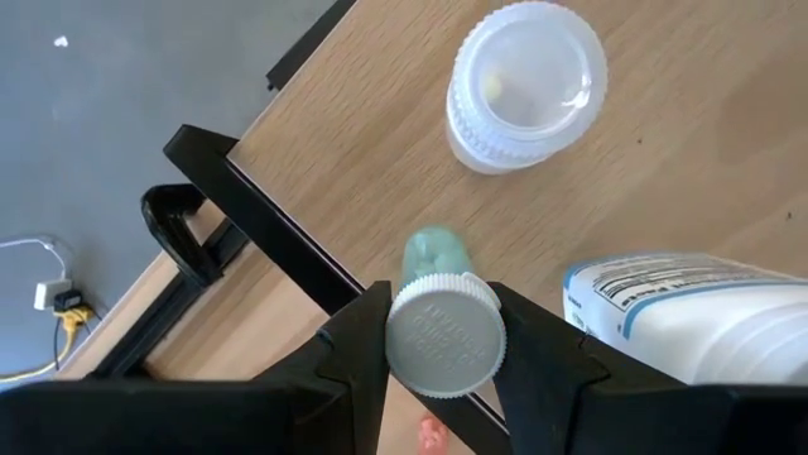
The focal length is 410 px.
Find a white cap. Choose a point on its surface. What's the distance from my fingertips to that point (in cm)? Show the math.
Where the fingertips would meet: at (444, 303), depth ≈ 11.0 cm
White cap: at (445, 341), depth ≈ 8.5 cm
Ahead = object depth − fingertip depth = 8.5 − 11.0 = -2.5 cm
Right of the fingertips ≈ -0.2 cm
Down from the fingertips ≈ 0.4 cm
Straight-line distance = √(ahead² + right² + down²) = √((-2.5)² + (-0.2)² + 0.4²) = 2.5 cm
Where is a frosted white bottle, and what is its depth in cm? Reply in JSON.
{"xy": [702, 314], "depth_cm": 8.0}
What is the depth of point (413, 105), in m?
0.146
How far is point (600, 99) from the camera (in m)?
0.083
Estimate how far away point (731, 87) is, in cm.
13.5
